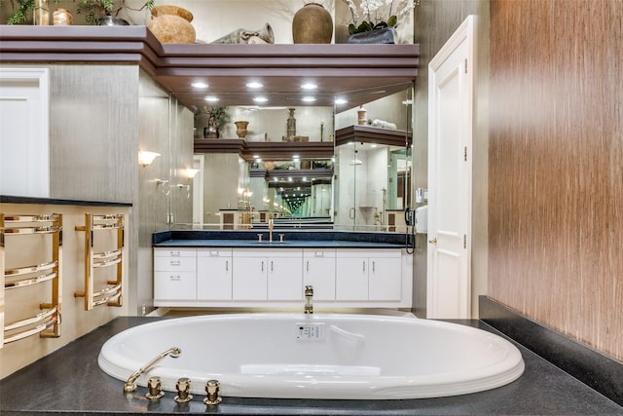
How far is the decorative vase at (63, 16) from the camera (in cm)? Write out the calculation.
Edges: (52, 17), (72, 17)
Real size: about 18.3 cm
Apparent size = 72 - 52 = 20 px
Focal length: about 400 px
Depth = focal length * real size / apparent size = 400 * 18.3 / 20 = 366.0 cm
